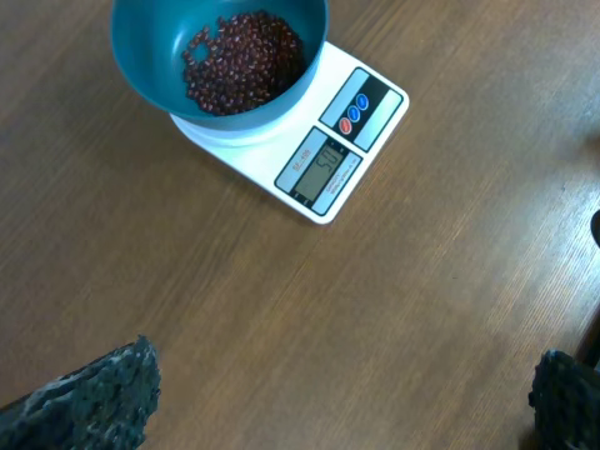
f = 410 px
The arm brings its fingertips to the bowl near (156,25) by translating the gripper 6.7 inches left, 2.9 inches up and 12.6 inches forward.
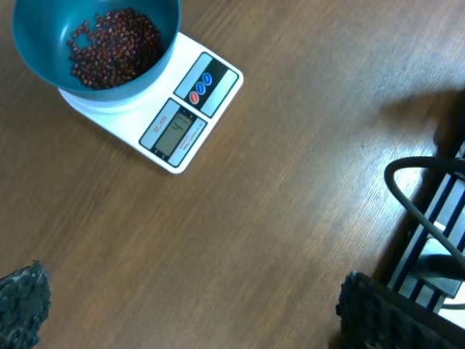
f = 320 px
The arm brings its fingertips to the bowl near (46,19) by translating the gripper 6.8 inches left, 2.9 inches up and 12.5 inches forward.
